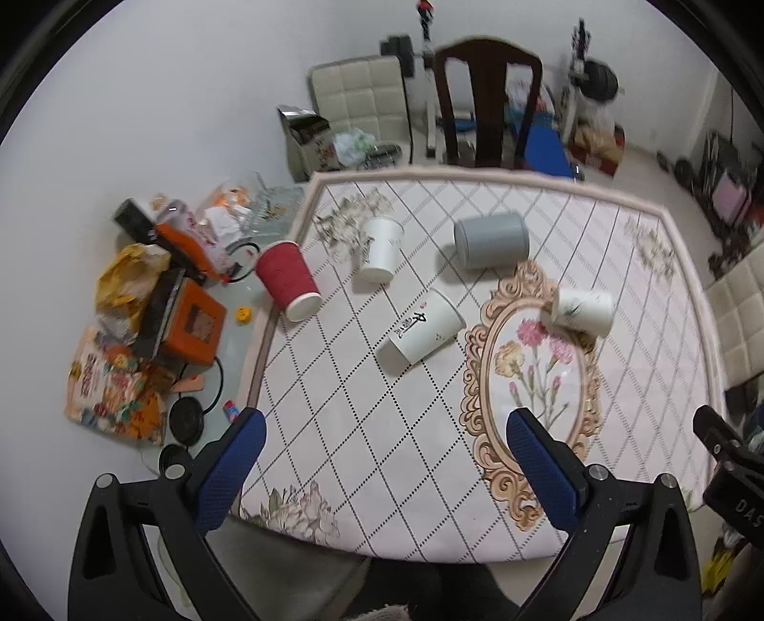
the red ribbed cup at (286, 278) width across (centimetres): 7.2
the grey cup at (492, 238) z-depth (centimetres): 37.8
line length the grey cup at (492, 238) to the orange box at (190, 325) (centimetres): 47.4
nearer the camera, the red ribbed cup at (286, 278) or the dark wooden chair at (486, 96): red ribbed cup
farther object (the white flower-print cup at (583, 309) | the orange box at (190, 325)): orange box
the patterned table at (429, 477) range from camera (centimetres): 32.8
